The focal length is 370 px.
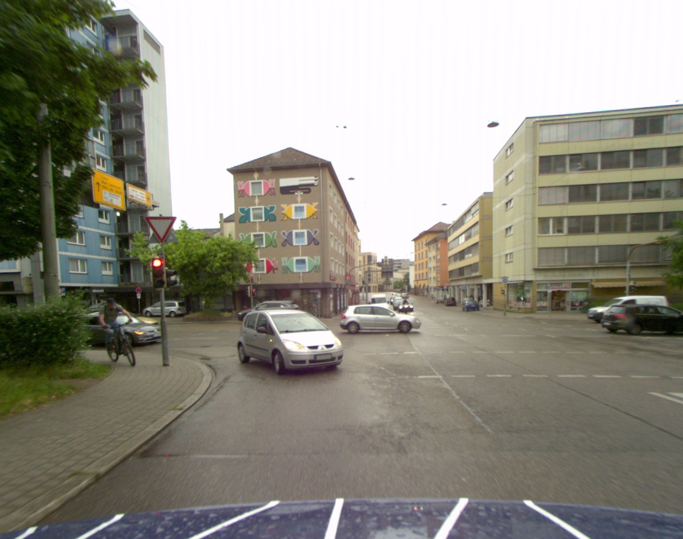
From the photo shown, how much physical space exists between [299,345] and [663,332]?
58.3 feet

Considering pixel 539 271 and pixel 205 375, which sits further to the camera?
pixel 539 271

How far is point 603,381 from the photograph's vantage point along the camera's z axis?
285 inches

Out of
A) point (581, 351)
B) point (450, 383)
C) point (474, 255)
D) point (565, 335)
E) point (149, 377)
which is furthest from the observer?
point (474, 255)

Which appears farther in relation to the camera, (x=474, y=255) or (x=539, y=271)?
(x=474, y=255)

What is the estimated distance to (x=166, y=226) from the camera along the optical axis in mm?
10085

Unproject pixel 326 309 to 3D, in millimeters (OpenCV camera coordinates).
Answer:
(-1593, 4363, 38636)

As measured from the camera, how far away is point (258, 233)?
132ft

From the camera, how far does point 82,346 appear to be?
27.2ft

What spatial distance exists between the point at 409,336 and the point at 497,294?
114 ft

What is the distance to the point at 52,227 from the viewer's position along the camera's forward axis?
31.7ft

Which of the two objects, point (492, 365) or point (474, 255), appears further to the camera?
point (474, 255)

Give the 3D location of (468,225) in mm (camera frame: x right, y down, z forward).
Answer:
(21027, -6970, 62367)

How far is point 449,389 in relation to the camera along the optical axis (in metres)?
6.93

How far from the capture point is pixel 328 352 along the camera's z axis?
8684mm

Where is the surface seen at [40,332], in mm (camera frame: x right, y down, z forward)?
(-6441, 1362, 7738)

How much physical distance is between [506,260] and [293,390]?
41.8 metres

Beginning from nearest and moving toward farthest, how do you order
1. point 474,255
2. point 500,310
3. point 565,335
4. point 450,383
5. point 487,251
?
point 450,383, point 565,335, point 500,310, point 487,251, point 474,255

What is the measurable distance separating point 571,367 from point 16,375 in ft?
42.3

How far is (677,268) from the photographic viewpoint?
35.8m

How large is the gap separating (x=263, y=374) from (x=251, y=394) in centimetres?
224

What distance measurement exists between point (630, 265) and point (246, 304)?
39.2 meters

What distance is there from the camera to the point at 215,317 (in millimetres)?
31702
